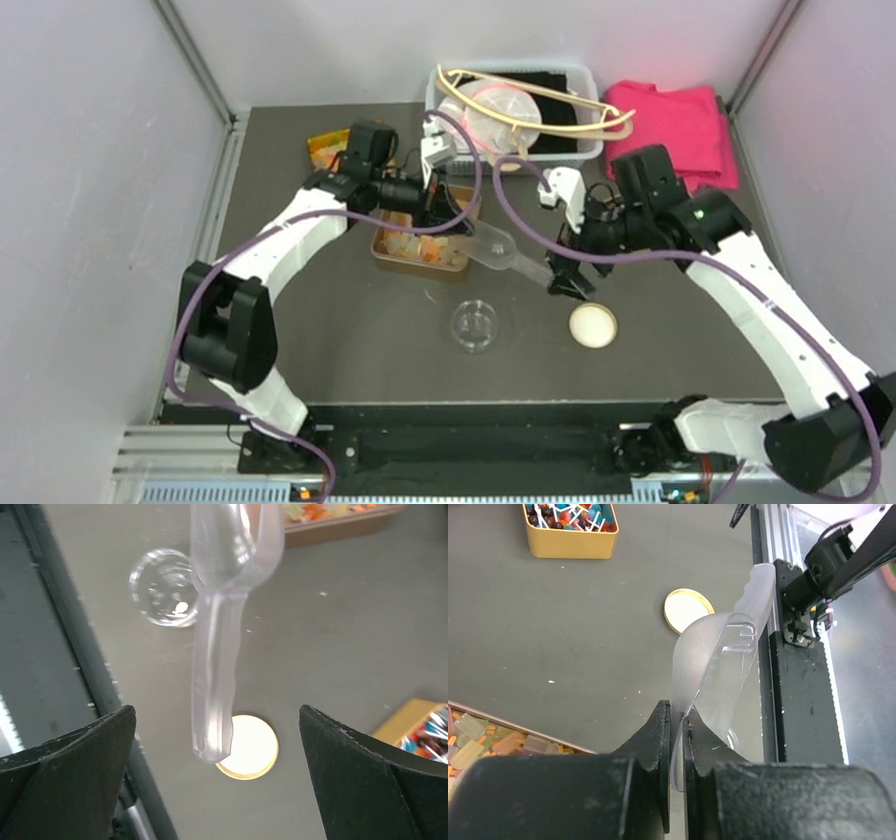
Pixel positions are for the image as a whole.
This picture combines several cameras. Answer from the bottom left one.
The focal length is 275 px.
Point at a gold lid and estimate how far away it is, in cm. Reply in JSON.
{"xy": [255, 749], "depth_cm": 36.4}
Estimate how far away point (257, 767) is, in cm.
36.5
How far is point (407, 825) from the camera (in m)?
0.06
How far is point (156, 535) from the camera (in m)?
0.36
